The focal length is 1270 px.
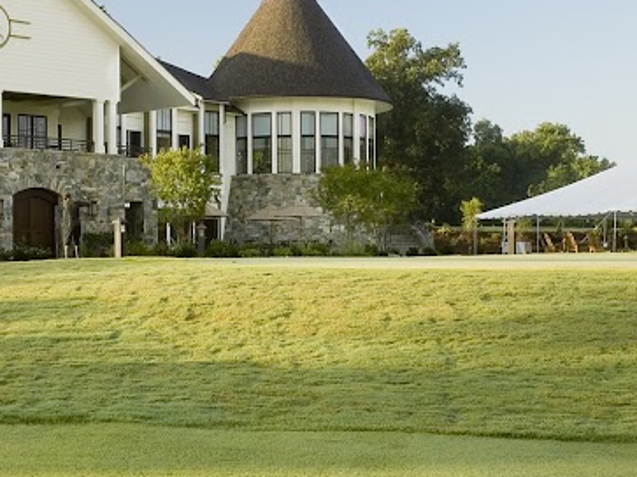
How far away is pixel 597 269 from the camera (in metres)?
16.3

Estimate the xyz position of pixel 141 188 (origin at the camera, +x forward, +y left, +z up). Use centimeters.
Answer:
(3623, 508, 143)

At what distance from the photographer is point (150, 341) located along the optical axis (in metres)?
11.9

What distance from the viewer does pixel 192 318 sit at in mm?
12871

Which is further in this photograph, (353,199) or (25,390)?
(353,199)

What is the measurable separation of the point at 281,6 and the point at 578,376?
3668 cm

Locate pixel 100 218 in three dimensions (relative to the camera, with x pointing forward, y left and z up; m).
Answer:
(35.03, 6.05, 0.55)

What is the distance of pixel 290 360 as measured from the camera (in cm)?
1118

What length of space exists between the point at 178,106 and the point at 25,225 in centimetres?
762

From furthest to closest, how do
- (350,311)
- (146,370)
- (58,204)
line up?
(58,204) → (350,311) → (146,370)

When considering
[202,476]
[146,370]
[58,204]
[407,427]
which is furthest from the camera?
[58,204]

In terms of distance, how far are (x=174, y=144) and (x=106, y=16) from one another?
820cm

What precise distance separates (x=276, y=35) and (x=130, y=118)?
251 inches

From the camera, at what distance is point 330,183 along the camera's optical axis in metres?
39.6

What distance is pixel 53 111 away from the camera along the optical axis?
39.4m

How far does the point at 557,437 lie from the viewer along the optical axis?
8.62 m

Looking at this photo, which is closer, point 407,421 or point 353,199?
point 407,421

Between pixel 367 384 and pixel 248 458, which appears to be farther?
pixel 367 384

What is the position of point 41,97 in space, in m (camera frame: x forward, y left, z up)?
(37.04, 8.23, 4.21)

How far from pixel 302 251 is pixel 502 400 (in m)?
28.2

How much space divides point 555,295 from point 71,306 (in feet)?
16.7

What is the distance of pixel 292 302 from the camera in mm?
13471

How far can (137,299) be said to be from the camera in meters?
13.9
